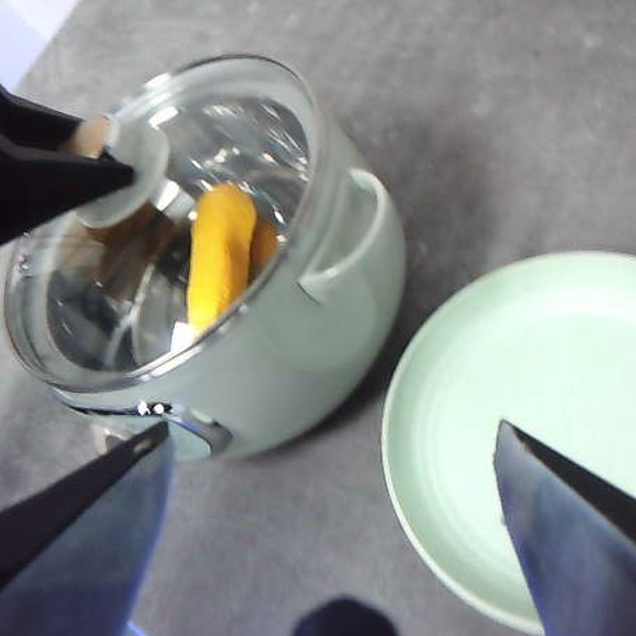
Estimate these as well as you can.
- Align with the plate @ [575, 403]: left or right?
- Right.
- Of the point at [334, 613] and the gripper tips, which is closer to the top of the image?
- The gripper tips.
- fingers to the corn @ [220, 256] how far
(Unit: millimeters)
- 295 mm.
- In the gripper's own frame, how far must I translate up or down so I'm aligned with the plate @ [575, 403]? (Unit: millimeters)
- 101 mm down.
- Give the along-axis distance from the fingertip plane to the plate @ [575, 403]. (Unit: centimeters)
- 19.5 cm.
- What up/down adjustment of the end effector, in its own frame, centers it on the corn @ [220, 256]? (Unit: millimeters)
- 41 mm down.
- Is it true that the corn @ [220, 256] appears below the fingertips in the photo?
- No.
